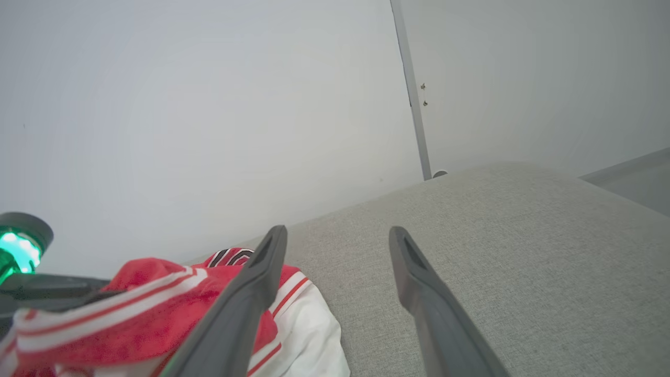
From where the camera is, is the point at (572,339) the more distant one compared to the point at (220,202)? Nope
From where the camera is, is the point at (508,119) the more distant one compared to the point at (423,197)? Yep
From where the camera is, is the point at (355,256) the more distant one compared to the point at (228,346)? Yep
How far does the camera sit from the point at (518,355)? 0.174 m
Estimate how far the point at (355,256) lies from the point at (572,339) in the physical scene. 0.198 m
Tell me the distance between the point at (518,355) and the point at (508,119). 0.593 m
